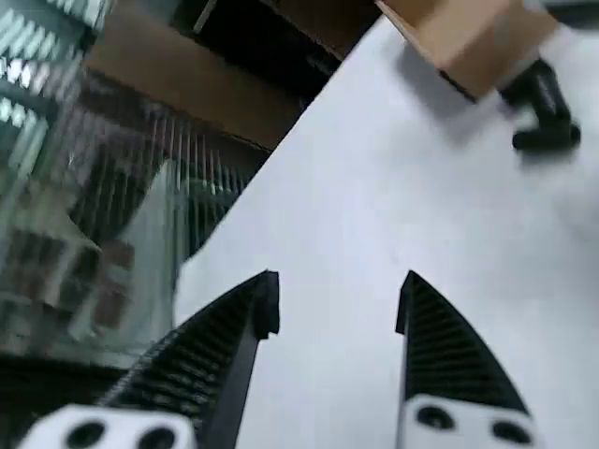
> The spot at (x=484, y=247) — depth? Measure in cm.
around 27 cm
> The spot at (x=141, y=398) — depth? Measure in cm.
around 8 cm
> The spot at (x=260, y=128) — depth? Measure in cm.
around 137 cm
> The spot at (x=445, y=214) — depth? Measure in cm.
around 31 cm
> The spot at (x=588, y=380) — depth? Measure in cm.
around 20 cm
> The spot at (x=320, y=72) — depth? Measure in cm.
around 164 cm
